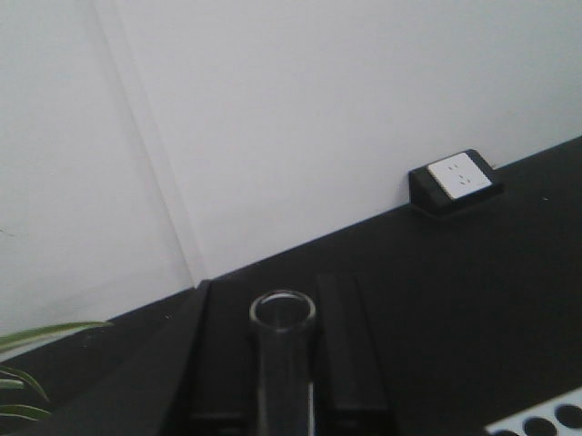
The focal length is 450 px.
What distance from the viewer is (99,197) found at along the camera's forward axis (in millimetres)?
683

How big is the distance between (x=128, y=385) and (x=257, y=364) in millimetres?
29

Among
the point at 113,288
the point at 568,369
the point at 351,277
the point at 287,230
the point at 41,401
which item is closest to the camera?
the point at 351,277

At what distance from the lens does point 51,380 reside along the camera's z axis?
2.144 ft

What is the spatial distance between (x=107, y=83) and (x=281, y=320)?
606 mm

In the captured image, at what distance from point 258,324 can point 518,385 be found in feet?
1.64

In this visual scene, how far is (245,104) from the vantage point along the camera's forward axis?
714mm

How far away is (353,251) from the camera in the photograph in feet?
2.58

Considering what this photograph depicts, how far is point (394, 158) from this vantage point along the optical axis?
85.0 cm

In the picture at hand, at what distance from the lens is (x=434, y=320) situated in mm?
600

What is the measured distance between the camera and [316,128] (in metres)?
0.77

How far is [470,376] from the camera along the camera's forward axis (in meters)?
0.51

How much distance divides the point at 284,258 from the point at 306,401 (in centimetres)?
71.8

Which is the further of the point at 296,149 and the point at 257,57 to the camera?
the point at 296,149

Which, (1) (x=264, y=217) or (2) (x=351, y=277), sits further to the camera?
(1) (x=264, y=217)

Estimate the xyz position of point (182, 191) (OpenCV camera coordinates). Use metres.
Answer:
(-0.162, -0.011, 0.726)

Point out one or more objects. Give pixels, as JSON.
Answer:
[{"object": "glass tube", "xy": [283, 363]}]

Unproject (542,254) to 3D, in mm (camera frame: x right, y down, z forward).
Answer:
(387, 84, 674)
